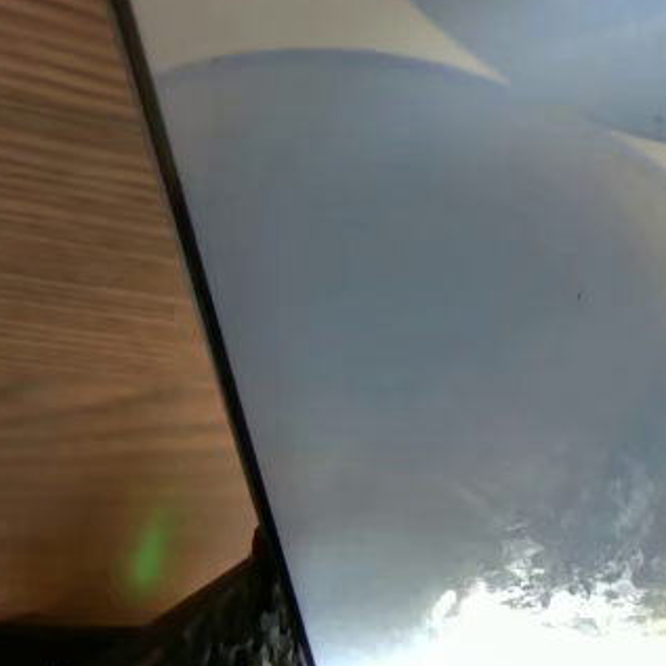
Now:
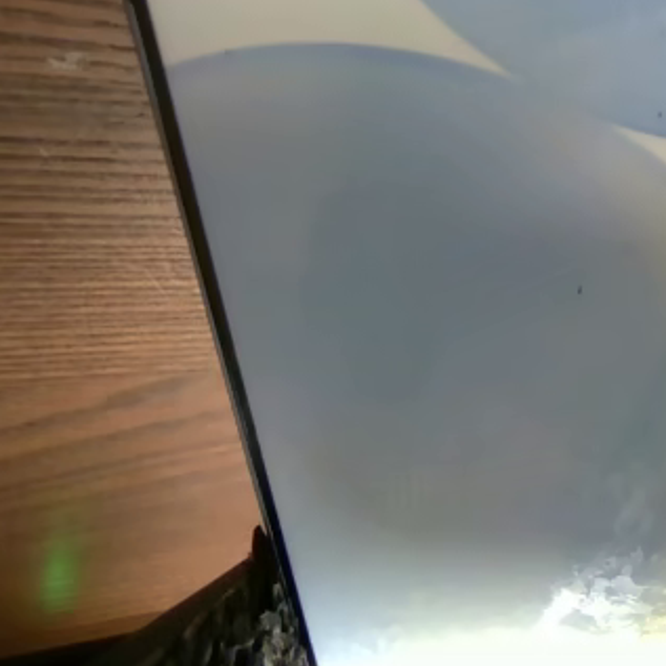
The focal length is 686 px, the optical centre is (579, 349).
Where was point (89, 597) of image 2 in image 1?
[174, 588]
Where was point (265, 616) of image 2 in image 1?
on the gripper
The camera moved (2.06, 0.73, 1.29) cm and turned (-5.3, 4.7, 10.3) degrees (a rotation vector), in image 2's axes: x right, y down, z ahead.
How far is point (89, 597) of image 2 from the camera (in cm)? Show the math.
Match in image 1: (174, 588)
Lens distortion: too large to triangulate
Estimated depth: about 28.6 cm
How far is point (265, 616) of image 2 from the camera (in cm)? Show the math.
Match in image 1: it moves with the camera, so can't triangulate
Estimated depth: about 8.2 cm
